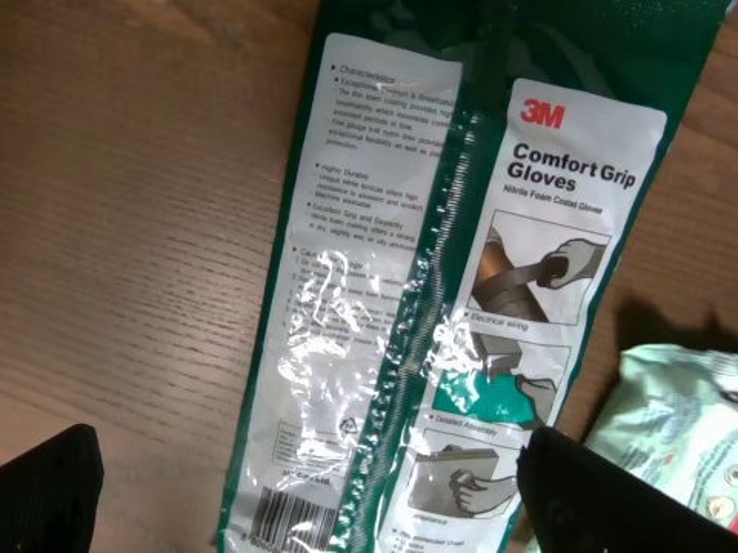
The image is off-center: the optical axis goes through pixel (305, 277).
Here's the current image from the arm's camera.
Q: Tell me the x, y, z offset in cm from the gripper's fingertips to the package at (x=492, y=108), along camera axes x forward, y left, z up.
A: (8.3, -6.7, 9.4)
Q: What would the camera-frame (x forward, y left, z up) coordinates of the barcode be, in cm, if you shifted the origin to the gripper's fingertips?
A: (13.3, 0.5, -7.9)
